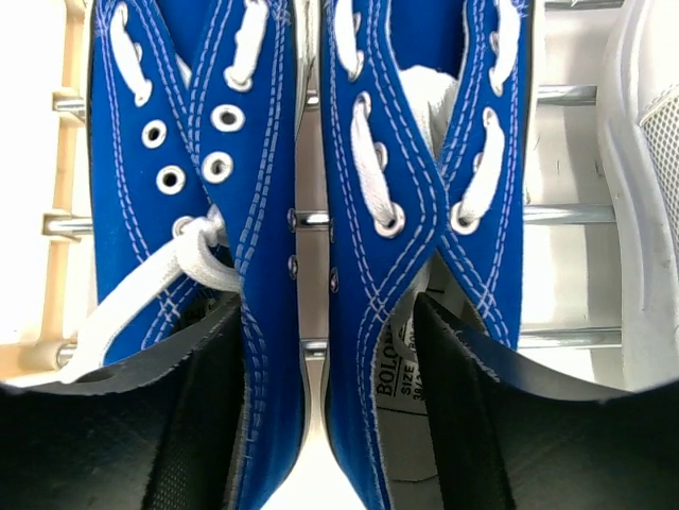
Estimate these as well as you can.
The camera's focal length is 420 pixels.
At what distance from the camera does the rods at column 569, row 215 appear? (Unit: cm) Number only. 19.4
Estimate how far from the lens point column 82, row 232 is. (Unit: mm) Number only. 194
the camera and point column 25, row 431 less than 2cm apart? No.
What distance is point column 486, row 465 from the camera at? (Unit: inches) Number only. 3.1
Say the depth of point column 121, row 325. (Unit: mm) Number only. 118
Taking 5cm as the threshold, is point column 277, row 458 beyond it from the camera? Yes.
